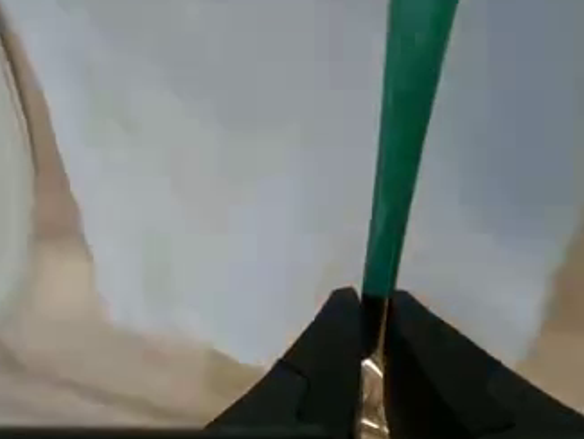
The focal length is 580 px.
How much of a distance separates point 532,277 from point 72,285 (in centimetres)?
13.5

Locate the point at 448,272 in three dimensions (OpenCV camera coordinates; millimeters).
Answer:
(38, 13, 141)

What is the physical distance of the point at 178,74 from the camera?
0.116 metres

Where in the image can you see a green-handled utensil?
(414, 87)

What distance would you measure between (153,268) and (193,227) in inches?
0.94

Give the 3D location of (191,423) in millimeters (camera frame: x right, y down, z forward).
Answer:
(-41, 83, 239)

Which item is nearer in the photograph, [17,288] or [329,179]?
[329,179]

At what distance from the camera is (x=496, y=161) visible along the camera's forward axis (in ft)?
0.381

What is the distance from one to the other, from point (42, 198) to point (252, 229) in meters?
0.060

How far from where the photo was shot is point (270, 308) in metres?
0.162

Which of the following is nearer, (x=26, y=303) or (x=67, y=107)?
(x=67, y=107)

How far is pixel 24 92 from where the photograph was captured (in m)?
0.133

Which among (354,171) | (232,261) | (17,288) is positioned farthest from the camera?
(17,288)

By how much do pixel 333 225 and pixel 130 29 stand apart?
60 mm

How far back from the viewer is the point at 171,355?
203 millimetres

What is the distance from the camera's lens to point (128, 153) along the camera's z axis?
0.440ft

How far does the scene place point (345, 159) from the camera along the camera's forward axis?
0.121 m

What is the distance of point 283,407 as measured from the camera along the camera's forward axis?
6.2cm
